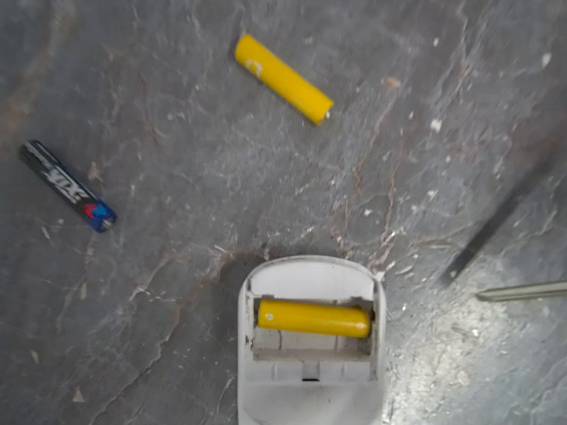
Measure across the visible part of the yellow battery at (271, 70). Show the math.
Physical size ≈ 4.4 cm
Opposite edges: (237, 43), (327, 116)
Size in pixels = √((327 - 237)² + (116 - 43)²) = 116 px
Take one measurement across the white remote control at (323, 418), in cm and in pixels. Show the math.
Physical size ≈ 5.6 cm
Opposite edges: (237, 418), (381, 418)
Size in pixels = 381 - 237 = 144 px
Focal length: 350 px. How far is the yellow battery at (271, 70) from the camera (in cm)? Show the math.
Depth = focal length · physical size / size in pixels = 350 · 4.4 / 116 = 13.3 cm
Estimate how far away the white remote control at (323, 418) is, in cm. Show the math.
Depth = focal length · physical size / size in pixels = 350 · 5.6 / 144 = 13.6 cm
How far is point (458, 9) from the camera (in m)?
0.148
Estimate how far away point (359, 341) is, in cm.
13.8
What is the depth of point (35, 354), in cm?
15.0
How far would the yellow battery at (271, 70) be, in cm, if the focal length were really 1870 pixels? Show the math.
Depth = focal length · physical size / size in pixels = 1870 · 4.4 / 116 = 70.9 cm
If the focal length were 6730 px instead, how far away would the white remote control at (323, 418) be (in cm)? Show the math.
Depth = focal length · physical size / size in pixels = 6730 · 5.6 / 144 = 261.7 cm
